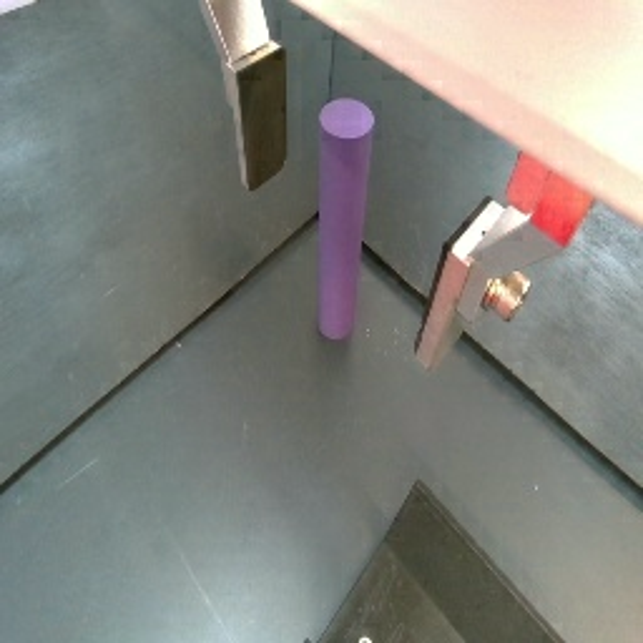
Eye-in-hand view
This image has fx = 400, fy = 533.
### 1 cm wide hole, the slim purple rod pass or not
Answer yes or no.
no

